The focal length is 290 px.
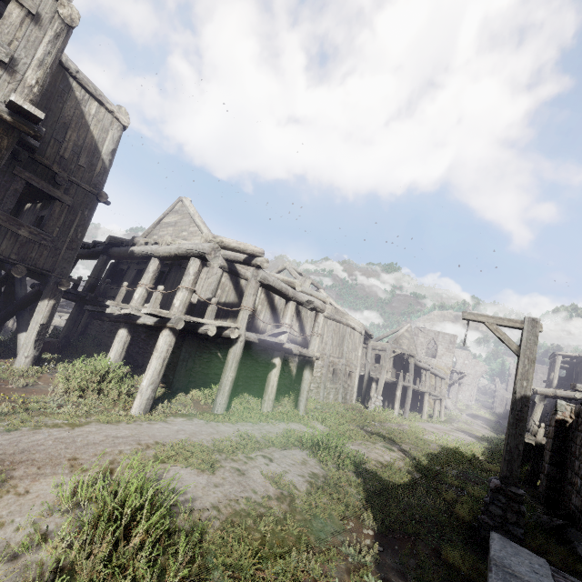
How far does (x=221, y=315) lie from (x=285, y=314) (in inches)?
101

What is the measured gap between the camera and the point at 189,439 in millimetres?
6008

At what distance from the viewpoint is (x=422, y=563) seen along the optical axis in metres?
4.66

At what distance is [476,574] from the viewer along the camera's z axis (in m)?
4.75

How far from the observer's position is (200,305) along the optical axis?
35.9 feet

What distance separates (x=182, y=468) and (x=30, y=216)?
13517 millimetres

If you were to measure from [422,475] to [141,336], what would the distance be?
11.9 metres

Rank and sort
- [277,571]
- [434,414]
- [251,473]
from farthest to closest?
1. [434,414]
2. [251,473]
3. [277,571]

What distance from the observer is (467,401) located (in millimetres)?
59688

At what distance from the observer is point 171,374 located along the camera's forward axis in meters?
10.6

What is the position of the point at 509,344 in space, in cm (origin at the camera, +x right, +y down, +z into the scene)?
(503, 122, 670)

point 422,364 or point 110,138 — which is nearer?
point 110,138

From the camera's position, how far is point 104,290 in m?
11.4

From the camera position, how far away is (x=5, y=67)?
217 inches

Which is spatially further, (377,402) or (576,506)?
(377,402)

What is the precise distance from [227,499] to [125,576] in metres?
1.70

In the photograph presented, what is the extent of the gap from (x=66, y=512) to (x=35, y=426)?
8.27 feet

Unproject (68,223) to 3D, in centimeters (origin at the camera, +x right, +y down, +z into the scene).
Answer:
(-645, -197, 845)

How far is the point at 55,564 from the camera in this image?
2631mm

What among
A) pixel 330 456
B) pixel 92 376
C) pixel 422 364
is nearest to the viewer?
pixel 330 456

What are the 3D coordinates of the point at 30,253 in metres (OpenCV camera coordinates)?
(-7.04, -1.02, 7.86)

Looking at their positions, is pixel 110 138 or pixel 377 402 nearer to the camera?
pixel 110 138

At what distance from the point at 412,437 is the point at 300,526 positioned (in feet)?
36.9
